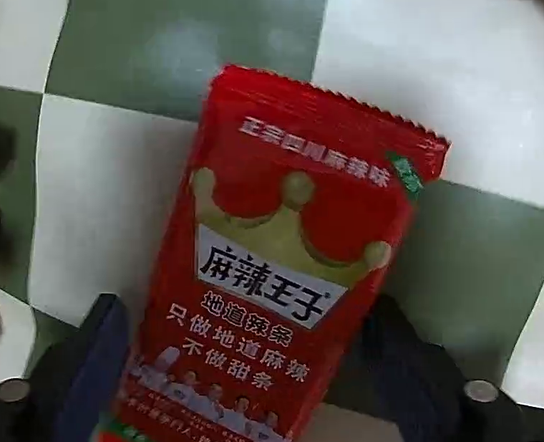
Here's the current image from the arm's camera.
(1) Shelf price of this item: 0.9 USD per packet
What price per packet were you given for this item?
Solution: 0.9 USD
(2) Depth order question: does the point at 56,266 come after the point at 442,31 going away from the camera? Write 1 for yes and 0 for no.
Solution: 1
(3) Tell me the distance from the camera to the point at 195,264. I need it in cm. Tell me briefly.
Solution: 9.5 centimeters.
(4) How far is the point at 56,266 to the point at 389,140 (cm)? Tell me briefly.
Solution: Roughly 10.0 centimeters.
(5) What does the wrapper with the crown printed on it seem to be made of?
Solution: It seems to be made of thin, shiny plastic film.
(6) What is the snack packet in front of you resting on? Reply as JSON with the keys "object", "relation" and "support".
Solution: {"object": "snack packet", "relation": "on", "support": "checkered surface"}
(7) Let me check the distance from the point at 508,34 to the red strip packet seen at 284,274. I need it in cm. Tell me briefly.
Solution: Just about 7.7 centimeters.
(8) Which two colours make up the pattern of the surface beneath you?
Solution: Green and white
